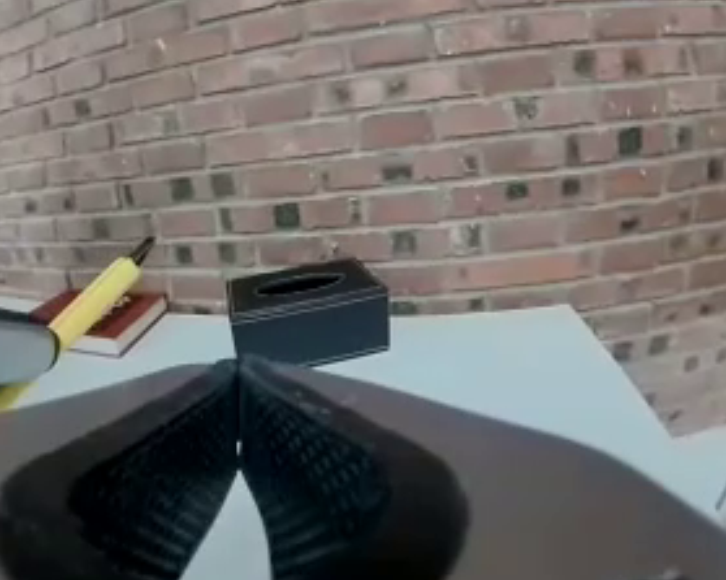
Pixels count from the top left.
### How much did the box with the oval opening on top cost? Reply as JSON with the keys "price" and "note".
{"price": null, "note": "The photo can't show what the box cost."}

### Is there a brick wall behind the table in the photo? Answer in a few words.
Yes, there is.

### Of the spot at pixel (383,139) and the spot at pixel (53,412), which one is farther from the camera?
spot at pixel (383,139)

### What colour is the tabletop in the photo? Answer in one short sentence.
The tabletop is white.

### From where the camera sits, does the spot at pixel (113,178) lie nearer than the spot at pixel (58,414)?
No.

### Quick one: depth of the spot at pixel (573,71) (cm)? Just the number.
50.0

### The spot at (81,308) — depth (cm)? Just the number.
17.5

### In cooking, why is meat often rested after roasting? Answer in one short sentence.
Resting helps the meat keep more of its juices when it is cut.

